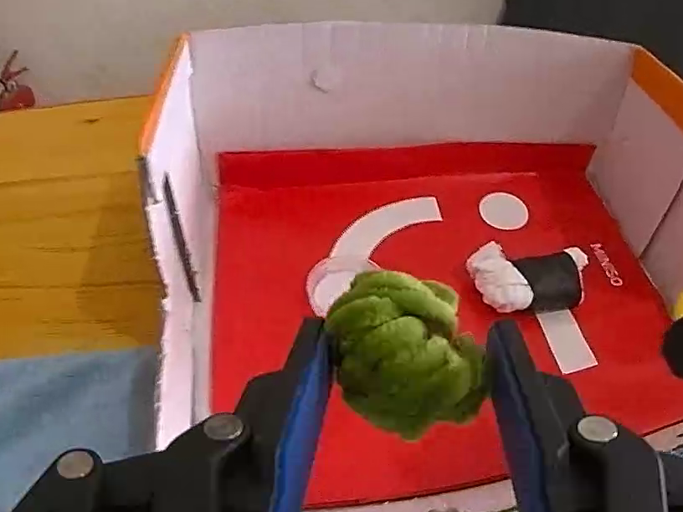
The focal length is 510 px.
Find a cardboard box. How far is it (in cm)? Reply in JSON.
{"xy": [670, 171], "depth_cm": 28.3}
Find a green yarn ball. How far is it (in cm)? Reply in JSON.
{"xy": [406, 367], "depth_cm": 10.3}
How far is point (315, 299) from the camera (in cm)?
26.0
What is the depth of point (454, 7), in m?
1.346
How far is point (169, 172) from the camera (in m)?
0.202
